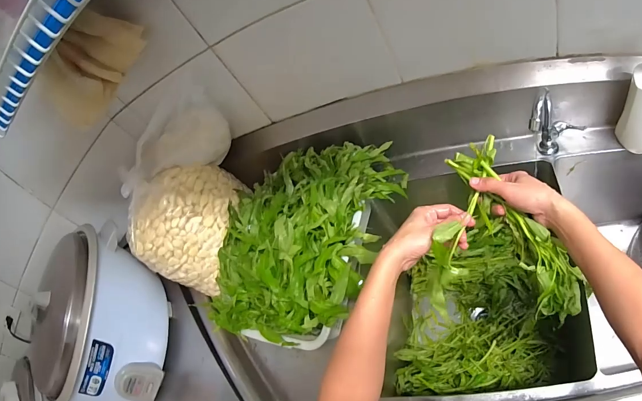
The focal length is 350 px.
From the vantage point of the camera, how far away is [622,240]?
2.272 ft

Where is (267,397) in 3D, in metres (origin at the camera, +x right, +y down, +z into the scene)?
(-0.120, 0.366, 0.592)

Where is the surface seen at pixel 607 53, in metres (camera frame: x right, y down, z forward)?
(0.502, -0.310, 0.450)

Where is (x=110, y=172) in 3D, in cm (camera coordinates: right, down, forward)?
(-52.5, -8.7, 75.0)

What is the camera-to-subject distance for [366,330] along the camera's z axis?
0.360 meters

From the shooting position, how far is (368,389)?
333mm

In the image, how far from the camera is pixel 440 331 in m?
0.854

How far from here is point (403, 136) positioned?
758 mm

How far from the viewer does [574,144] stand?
592 mm

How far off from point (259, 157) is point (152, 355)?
20.49 inches

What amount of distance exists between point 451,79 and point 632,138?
38.8 cm

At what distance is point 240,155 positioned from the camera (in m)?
0.839

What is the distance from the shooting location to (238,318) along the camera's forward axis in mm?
598

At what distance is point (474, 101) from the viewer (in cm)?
65.3
